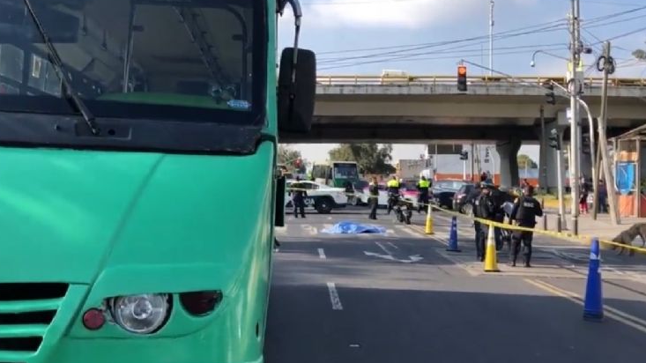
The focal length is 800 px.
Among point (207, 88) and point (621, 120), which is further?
point (621, 120)

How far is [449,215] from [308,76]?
1374 inches

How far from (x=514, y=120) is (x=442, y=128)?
6800 mm

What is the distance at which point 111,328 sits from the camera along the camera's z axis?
9.93 feet

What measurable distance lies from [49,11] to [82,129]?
33.7 inches

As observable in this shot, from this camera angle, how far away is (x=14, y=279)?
9.85ft

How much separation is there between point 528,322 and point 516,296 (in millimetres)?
2162

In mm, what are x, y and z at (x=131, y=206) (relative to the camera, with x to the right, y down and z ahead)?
(-779, 102, 3231)

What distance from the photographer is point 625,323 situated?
32.3 feet

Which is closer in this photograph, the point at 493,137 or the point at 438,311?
the point at 438,311

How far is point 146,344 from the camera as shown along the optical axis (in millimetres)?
3034

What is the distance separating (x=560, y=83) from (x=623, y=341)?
4194cm

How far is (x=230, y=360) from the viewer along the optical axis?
124 inches

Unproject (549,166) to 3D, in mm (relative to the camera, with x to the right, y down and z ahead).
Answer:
(18415, -1187, 64960)

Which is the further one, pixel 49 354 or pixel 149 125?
pixel 149 125

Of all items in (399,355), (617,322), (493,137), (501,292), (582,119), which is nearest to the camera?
(399,355)

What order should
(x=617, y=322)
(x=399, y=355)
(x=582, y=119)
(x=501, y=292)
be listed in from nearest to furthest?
(x=399, y=355) → (x=617, y=322) → (x=501, y=292) → (x=582, y=119)

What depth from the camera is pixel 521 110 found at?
49.9m

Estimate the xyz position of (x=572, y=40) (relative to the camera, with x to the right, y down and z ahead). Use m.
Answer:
(9.55, -5.39, 30.53)

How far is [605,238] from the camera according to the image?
2410 centimetres

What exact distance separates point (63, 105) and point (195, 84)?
69cm

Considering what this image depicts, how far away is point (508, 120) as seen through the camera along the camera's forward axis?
54164 mm

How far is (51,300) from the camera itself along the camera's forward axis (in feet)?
9.86
